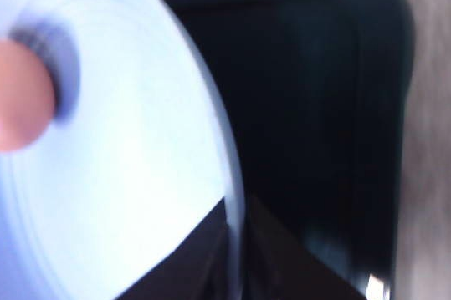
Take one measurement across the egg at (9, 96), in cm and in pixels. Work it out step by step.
Actual span ≈ 5.1 cm
Opposite edges: (9, 39), (9, 150)
Span in pixels = 150 - 39 = 111 px
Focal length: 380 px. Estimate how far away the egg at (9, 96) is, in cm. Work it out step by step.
Depth = focal length × actual span / span in pixels = 380 × 5.1 / 111 = 17.5 cm
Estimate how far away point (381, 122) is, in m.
0.106
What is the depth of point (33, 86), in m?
0.173
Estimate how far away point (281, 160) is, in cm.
12.7
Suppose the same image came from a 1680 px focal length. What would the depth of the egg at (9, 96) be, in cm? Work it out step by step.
Depth = focal length × actual span / span in pixels = 1680 × 5.1 / 111 = 77.2 cm
